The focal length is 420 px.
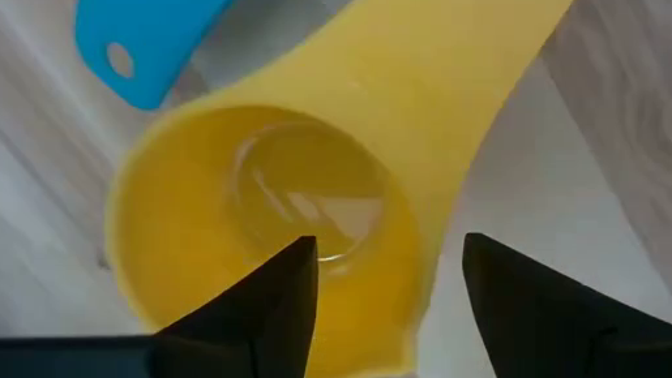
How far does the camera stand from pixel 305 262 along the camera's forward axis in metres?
0.089

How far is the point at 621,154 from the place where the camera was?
0.121 meters

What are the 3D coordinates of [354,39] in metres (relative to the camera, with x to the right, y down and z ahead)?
(0.004, -0.029, 0.081)

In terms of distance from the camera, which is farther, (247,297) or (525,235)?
(525,235)

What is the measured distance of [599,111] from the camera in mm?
118

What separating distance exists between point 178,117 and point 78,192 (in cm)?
9.1

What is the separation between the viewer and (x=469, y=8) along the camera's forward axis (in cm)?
7.9

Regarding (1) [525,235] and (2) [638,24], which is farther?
(1) [525,235]

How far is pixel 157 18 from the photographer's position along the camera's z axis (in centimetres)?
10.5

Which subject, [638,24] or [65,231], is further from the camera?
[65,231]

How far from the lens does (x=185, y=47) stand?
0.107 metres

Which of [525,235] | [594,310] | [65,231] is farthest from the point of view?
[65,231]

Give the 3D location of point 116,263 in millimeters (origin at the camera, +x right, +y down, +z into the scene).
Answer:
(-52, 18, 102)

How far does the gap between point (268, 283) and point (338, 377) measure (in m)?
0.045

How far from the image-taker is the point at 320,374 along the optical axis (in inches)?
4.33

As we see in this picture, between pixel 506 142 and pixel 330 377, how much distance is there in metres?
0.083

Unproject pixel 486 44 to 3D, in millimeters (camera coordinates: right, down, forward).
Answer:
(29, -28, 80)

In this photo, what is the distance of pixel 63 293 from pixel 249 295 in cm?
14.2

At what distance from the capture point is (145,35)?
109 mm

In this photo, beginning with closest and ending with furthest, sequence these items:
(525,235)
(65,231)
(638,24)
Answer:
(638,24) < (525,235) < (65,231)

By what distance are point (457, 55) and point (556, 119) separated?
0.057m

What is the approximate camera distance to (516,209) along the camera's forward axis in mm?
131

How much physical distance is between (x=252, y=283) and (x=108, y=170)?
10.2cm
